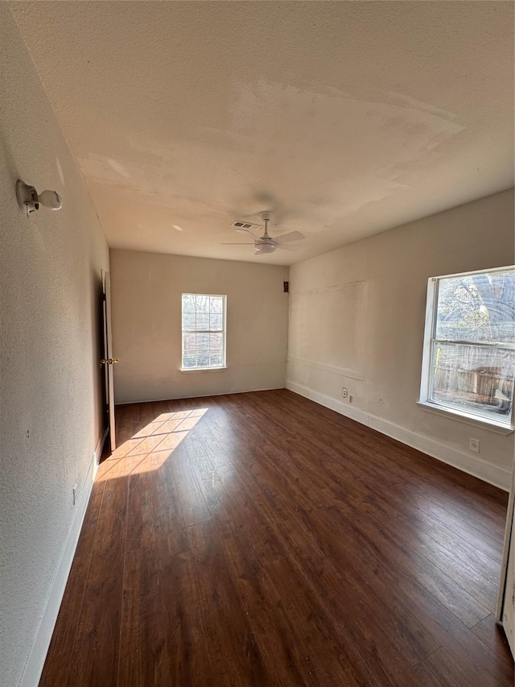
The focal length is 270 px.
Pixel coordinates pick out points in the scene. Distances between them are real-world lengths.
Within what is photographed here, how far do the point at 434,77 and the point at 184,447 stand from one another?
352cm

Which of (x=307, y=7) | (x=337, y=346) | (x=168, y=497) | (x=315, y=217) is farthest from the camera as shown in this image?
(x=337, y=346)

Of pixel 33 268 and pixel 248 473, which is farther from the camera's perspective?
pixel 248 473

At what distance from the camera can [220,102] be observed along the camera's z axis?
4.83 feet

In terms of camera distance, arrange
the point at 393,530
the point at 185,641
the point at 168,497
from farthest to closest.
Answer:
the point at 168,497, the point at 393,530, the point at 185,641

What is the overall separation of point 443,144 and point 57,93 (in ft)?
7.52

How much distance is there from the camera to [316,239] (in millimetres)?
3891

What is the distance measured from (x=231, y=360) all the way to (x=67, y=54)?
4.53 meters

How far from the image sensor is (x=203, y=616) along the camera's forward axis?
1355 millimetres

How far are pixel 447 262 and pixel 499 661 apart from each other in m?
2.92

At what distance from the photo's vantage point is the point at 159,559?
1673 millimetres

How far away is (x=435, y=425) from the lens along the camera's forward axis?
2.96 metres

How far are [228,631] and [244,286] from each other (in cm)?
481

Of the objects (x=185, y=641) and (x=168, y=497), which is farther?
(x=168, y=497)

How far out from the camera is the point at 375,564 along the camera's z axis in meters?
1.66

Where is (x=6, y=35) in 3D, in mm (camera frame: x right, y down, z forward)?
(-914, -1124, 996)

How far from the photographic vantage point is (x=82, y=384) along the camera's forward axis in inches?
84.7

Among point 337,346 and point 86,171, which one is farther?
point 337,346

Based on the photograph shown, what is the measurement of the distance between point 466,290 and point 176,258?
4.28m

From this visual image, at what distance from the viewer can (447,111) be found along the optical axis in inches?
59.3

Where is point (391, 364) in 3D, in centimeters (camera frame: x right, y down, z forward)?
(171, 27, 348)

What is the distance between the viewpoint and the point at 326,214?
2.99 metres

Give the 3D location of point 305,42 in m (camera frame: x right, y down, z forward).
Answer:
(0.20, -1.27, 1.15)
